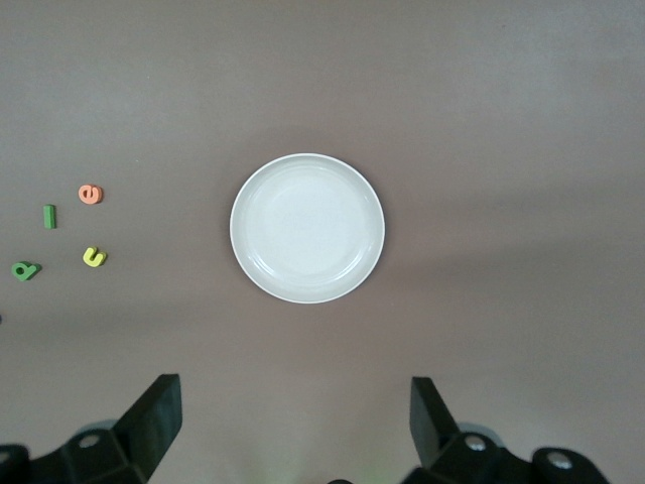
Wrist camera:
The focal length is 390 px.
depth of the beige plate (mm):
521
